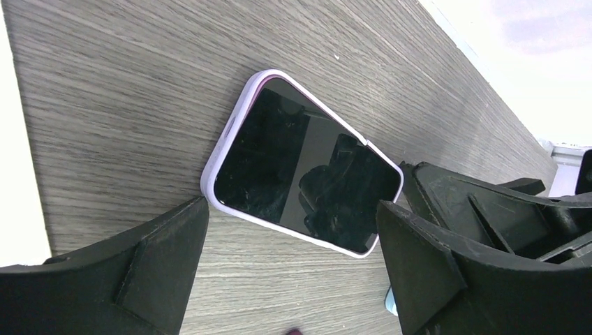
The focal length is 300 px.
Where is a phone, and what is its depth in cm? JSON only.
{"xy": [297, 176], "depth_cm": 17.2}
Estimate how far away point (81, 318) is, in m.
0.063
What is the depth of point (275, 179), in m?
0.163
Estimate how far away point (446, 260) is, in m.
0.080
